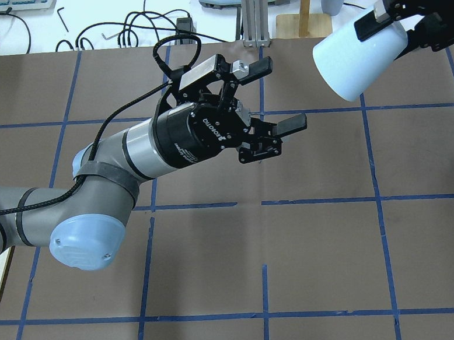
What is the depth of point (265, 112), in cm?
98.8
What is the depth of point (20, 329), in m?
0.800
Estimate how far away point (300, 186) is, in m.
0.897
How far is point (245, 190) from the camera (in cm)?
90.1
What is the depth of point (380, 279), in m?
0.803
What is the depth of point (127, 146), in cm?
52.9
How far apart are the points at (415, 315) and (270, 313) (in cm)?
27.4
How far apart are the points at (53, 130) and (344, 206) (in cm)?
71.8
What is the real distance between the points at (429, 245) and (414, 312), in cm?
14.3
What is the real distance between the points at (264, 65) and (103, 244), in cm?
27.1
